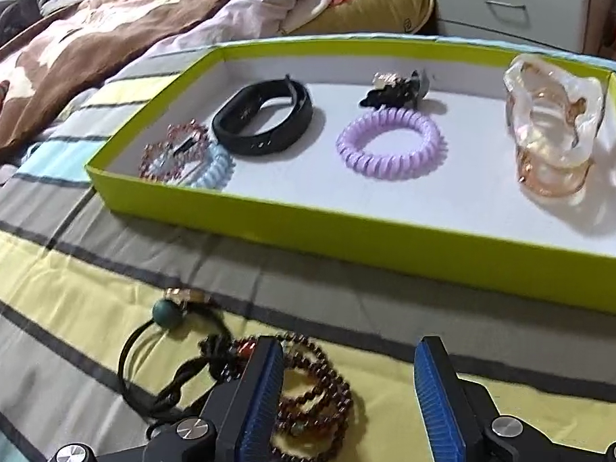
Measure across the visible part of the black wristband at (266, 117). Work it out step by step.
Actual size ≈ 5.9 cm
Edge pixels: (212, 131), (312, 106)
Size in pixels = √((312 - 212)² + (131 - 106)²) = 103 px
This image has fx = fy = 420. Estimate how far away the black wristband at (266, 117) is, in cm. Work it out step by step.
Distance = focal length · actual size / size in pixels = 420 · 5.9 / 103 = 24.1 cm
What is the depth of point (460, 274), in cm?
15.1
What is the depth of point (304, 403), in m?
0.134
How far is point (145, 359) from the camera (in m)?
0.155
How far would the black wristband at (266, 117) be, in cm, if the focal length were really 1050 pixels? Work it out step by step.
Distance = focal length · actual size / size in pixels = 1050 · 5.9 / 103 = 60.1 cm
